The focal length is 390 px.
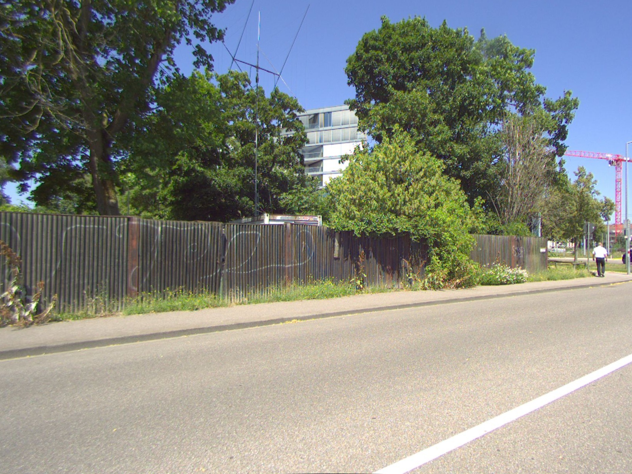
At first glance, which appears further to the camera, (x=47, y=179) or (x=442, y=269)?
(x=47, y=179)

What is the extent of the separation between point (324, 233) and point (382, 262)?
2648 mm

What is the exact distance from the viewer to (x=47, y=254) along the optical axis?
813cm

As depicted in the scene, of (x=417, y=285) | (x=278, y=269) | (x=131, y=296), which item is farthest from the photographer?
(x=417, y=285)

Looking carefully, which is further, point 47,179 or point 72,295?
point 47,179

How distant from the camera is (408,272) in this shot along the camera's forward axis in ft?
44.9

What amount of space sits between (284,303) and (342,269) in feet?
10.4

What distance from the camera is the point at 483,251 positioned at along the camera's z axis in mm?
16599

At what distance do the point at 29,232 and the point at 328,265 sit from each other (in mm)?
7306

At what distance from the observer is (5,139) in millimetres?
14915

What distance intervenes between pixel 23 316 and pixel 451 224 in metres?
13.3

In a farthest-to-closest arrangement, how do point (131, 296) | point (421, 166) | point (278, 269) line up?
1. point (421, 166)
2. point (278, 269)
3. point (131, 296)

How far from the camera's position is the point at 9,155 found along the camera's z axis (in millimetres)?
14129

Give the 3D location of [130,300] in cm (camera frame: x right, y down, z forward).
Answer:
(-409, 135, 886)

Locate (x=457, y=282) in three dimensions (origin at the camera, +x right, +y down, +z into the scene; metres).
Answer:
(5.32, 1.63, 14.31)

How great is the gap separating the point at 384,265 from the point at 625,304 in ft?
22.5

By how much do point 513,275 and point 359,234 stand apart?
8144 mm

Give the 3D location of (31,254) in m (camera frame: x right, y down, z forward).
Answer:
(-5.59, 0.34, 7.98)

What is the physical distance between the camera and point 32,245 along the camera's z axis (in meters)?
8.01

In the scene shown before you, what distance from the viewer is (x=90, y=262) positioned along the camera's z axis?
851cm

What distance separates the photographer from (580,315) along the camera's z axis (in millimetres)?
8406

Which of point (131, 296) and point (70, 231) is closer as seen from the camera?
point (70, 231)

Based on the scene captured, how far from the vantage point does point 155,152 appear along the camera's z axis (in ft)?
50.7
